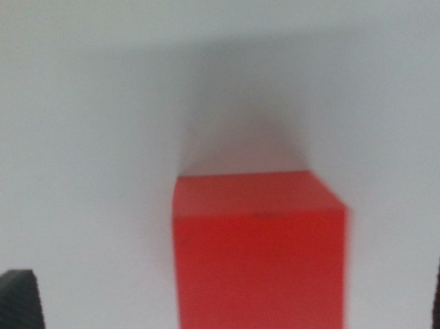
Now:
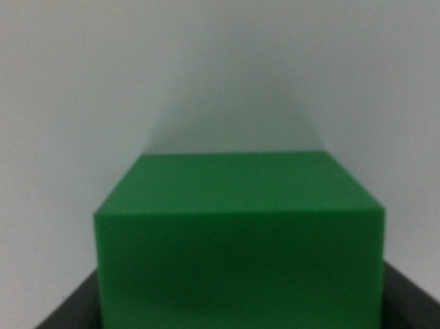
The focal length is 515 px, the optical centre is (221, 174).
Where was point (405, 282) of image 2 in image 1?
on the gripper
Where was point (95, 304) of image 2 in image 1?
on the gripper
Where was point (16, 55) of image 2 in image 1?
out of view
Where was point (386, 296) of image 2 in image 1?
on the gripper
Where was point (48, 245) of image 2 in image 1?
out of view
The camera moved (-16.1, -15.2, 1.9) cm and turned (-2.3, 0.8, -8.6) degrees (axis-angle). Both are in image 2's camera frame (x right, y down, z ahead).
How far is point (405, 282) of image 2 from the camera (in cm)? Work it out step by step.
Same point in image 1: it moves with the camera, so can't triangulate
Depth by eye ≈ 9.8 cm
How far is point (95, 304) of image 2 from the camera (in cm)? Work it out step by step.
Same point in image 1: it moves with the camera, so can't triangulate
Depth by eye ≈ 9.6 cm
